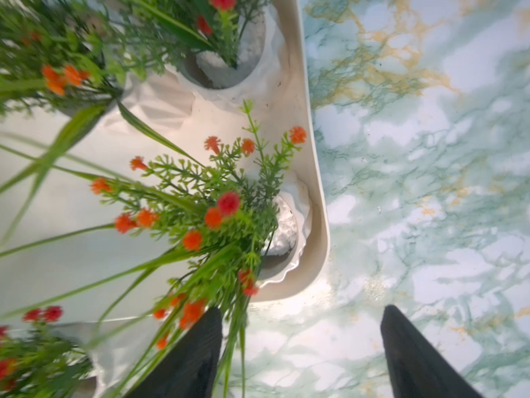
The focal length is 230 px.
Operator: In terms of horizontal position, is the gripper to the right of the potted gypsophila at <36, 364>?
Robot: yes
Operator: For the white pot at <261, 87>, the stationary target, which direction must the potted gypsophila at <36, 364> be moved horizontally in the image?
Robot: right
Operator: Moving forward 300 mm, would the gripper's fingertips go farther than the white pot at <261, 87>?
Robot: yes
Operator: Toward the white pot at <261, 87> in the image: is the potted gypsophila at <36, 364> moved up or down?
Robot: up
